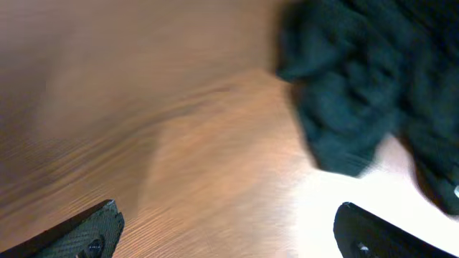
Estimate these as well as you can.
Q: To center the garment at pixel (370, 49) on the gripper's axis, what sideways and vertical motion is required?
A: right: 16.5cm, up: 4.3cm
Q: Robot, how far forward along the gripper's pointing direction is the garment at pixel (370, 49) from your fingertips?
A: 21.2cm
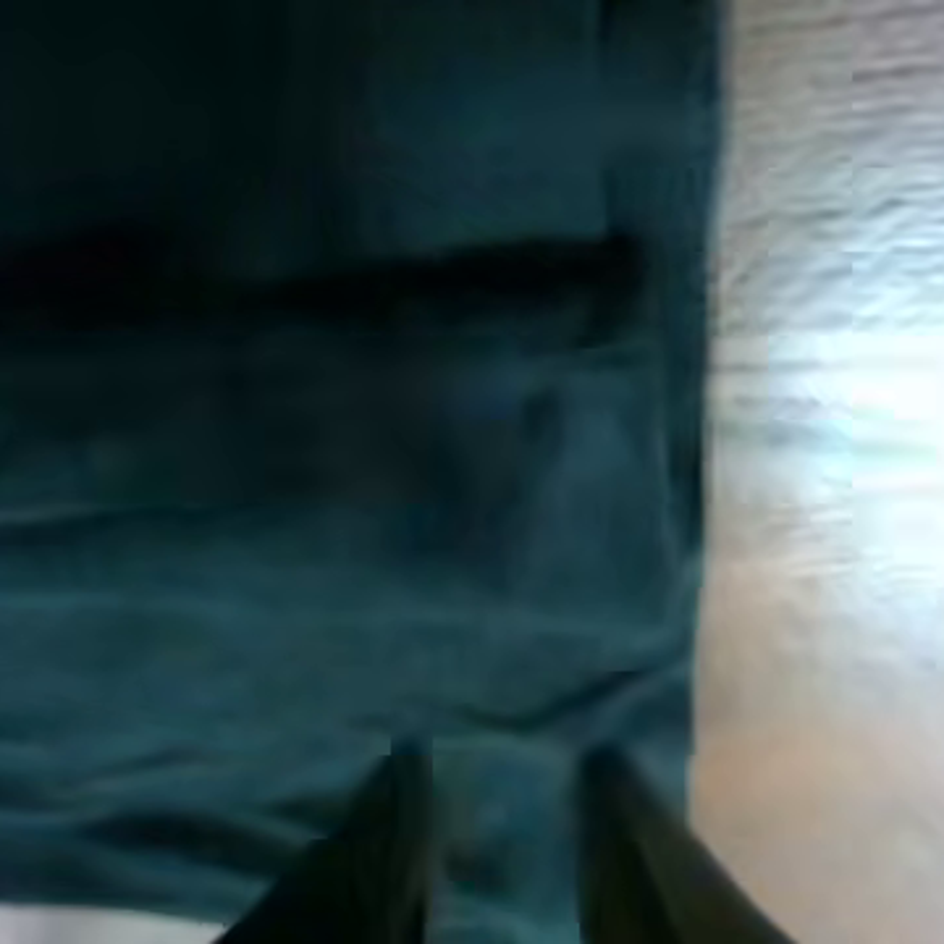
Q: To center the black fabric at pixel (192, 289) on the gripper's axis, what sideways and vertical motion is required?
A: left: 4.2cm, up: 4.6cm
Q: Robot, how far forward along the gripper's pointing direction is the black fabric at pixel (192, 289) from your fingertips?
A: 3.9cm
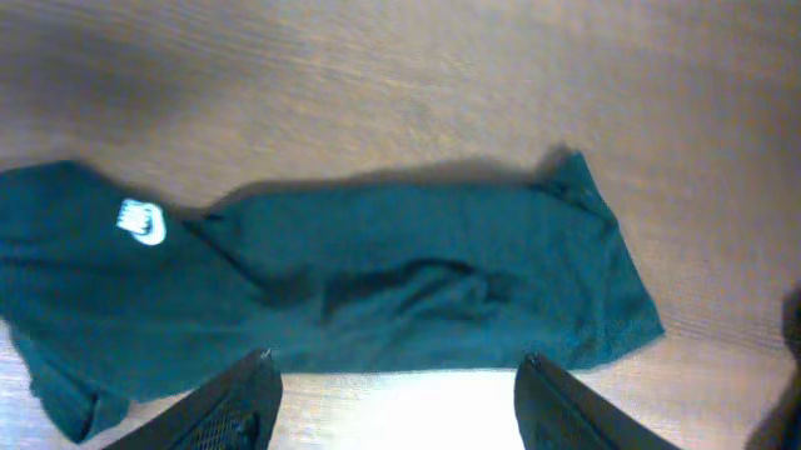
Q: Robot, how far forward along the gripper's pointing direction is the garment at pixel (396, 276) from your fingertips?
A: 18.5cm
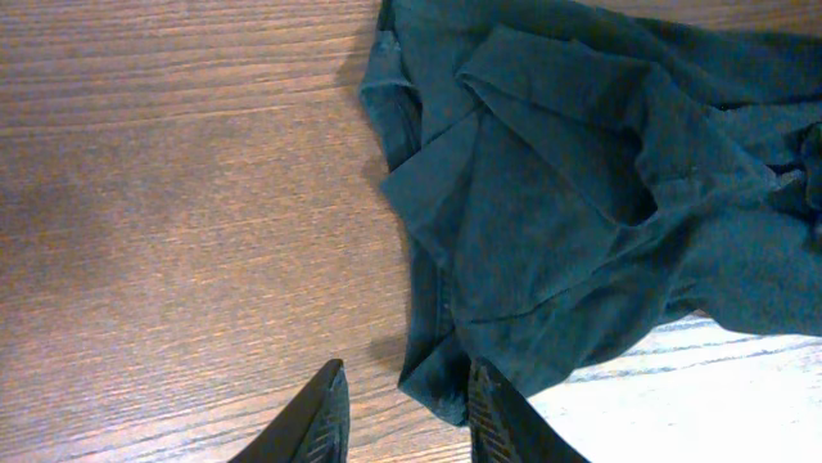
Q: Robot, how far forward along the gripper's pointing direction is the garment at pixel (600, 136) from your fingertips?
A: 13.8cm
